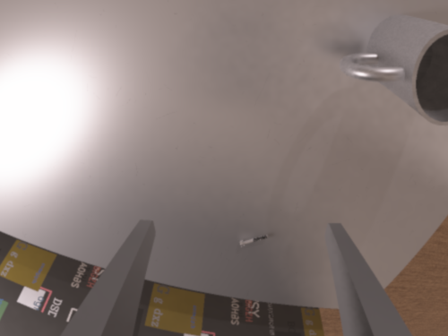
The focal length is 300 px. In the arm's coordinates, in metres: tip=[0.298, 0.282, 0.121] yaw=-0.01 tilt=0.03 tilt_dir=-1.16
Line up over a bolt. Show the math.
Bolt: pixel (252, 240)
Where the gripper would land: (240, 125)
Error right in the picture ≈ 0.016 m
Error up in the picture ≈ -0.138 m
Picture right, in the arm's axes = (cos(yaw), sin(yaw)) = (cos(-0.01), sin(-0.01)) = (1.000, -0.010)
Picture up, in the arm's axes = (-sin(yaw), cos(yaw)) = (0.010, 1.000)
Move = error right × picture right + error up × picture up = 0.016 × (1.000, -0.010) + (-0.138) × (0.010, 1.000) = (0.015, -0.138) m
Goal = tip + move = (0.298, 0.282) + (0.015, -0.138) = (0.313, 0.144) m
Distance to move = √(0.015² + (-0.138)²) = 0.139 m
Lined up to begin with (within 0.02 m)? 0.139 ≥ 0.02, so no
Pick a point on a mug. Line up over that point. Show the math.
Mug: pixel (439, 70)
Where the gripper would land: (240, 125)
Error right in the picture ≈ 0.168 m
Error up in the picture ≈ 0.070 m
Picture right, in the arm's axes = (cos(yaw), sin(yaw)) = (cos(-0.01), sin(-0.01)) = (1.000, -0.010)
Picture up, in the arm's axes = (-sin(yaw), cos(yaw)) = (0.010, 1.000)
Move = error right × picture right + error up × picture up = 0.168 × (1.000, -0.010) + 0.070 × (0.010, 1.000) = (0.169, 0.068) m
Goal = tip + move = (0.298, 0.282) + (0.169, 0.068) = (0.467, 0.350) m
Distance to move = √(0.169² + 0.068²) = 0.182 m
Lined up to begin with (within 0.02 m)? 0.182 ≥ 0.02, so no
